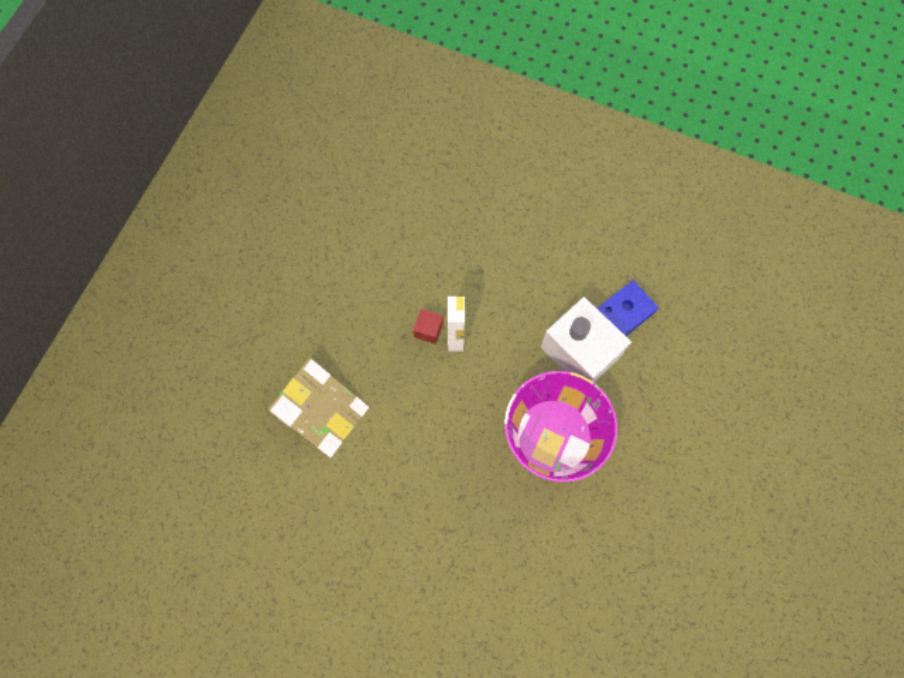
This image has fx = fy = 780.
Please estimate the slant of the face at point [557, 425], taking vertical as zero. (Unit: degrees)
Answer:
90
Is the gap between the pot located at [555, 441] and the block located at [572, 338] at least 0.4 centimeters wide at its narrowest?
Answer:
yep
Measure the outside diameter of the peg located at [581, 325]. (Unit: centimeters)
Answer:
2.1
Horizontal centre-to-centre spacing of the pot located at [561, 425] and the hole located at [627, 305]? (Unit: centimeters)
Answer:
17.4
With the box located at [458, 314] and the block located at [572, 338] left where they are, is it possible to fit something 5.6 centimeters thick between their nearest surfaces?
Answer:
yep
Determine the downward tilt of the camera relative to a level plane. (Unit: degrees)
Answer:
72
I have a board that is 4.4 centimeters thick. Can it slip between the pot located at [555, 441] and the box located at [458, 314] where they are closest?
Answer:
yep
